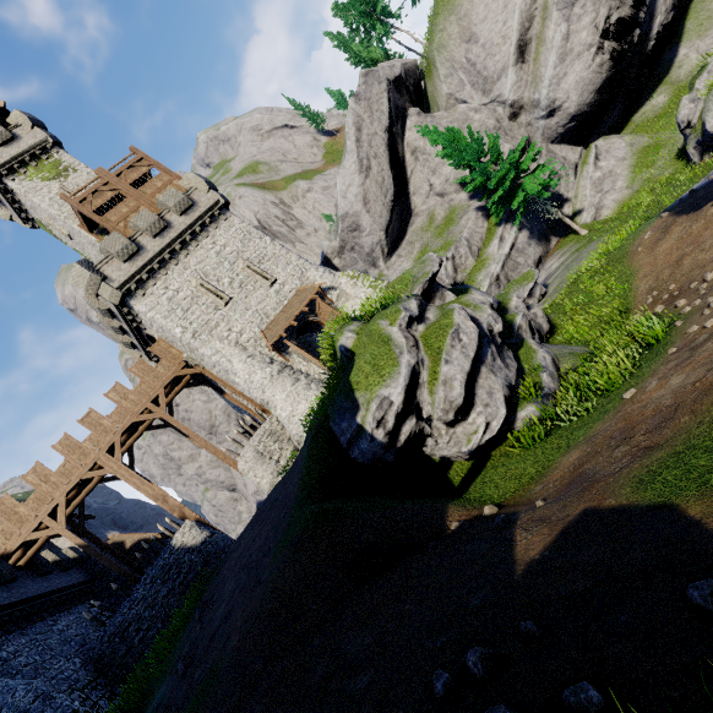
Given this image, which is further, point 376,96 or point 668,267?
point 376,96

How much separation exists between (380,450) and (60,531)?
70.4 feet

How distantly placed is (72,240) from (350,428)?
107 ft

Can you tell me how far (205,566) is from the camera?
21.3 metres

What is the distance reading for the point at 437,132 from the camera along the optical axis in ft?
90.8

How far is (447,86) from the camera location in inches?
1343

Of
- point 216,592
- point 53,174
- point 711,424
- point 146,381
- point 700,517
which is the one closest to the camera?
point 700,517

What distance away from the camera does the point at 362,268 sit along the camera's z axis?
36475 millimetres

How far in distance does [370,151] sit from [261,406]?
75.8ft

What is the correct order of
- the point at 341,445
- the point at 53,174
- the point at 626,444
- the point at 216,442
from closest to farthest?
1. the point at 626,444
2. the point at 341,445
3. the point at 53,174
4. the point at 216,442

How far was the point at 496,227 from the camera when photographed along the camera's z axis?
29.8 m

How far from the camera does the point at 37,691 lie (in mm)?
12664

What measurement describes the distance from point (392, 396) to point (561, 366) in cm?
684

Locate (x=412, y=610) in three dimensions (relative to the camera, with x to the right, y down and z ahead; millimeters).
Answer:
(784, 3613, 5531)

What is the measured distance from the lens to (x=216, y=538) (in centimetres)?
2217

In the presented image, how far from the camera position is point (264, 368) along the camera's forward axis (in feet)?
78.1

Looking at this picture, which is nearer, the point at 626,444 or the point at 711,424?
the point at 711,424

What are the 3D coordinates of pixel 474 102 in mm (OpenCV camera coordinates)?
(9696, -20943, 32960)

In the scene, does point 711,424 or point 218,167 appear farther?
point 218,167

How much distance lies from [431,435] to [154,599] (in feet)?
62.7

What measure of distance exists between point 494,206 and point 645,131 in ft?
44.5

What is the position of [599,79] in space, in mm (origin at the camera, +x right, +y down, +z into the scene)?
(17393, -19879, 28926)

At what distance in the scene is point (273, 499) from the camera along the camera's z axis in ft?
54.7
